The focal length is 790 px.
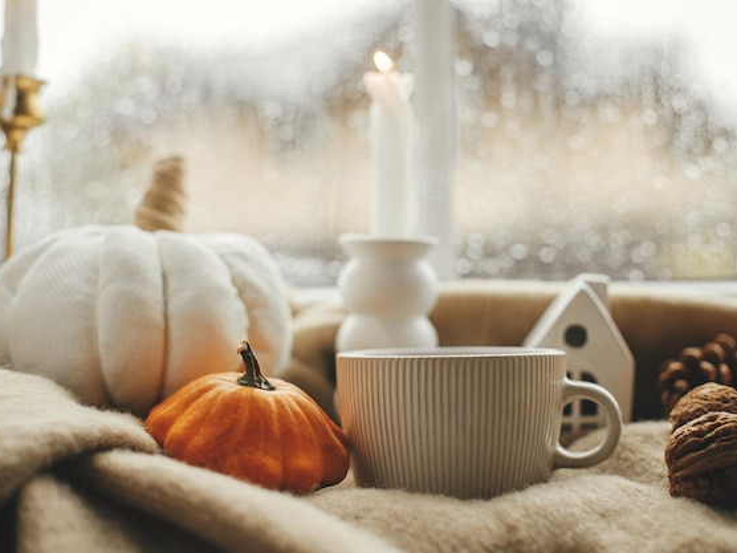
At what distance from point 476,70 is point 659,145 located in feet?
1.05

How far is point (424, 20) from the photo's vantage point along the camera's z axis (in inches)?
50.4

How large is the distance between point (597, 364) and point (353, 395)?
321 mm

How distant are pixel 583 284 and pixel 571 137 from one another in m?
0.55

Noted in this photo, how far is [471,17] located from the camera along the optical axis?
1311 millimetres

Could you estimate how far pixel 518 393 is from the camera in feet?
1.65

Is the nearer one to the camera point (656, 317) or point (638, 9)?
point (656, 317)

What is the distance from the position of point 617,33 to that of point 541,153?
22 centimetres

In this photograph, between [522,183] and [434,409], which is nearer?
[434,409]

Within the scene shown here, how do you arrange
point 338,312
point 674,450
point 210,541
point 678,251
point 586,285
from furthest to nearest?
point 678,251, point 338,312, point 586,285, point 674,450, point 210,541

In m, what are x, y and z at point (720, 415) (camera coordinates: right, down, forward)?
(0.22, 0.09, 0.48)

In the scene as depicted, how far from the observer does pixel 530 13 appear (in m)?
1.29

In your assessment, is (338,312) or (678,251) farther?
(678,251)

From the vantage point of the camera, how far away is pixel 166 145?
4.26 feet

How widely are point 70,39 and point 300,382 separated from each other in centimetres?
80

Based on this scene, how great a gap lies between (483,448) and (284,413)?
0.13m

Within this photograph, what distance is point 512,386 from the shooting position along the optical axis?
19.7 inches

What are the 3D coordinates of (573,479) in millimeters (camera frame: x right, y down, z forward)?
(132, 131, 506)

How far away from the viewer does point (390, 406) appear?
20.2 inches

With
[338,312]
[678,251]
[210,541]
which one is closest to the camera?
[210,541]

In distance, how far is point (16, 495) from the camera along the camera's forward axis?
0.35 m

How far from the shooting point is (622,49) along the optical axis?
4.15 feet

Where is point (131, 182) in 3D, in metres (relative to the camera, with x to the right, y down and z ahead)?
(-0.39, -0.15, 1.29)
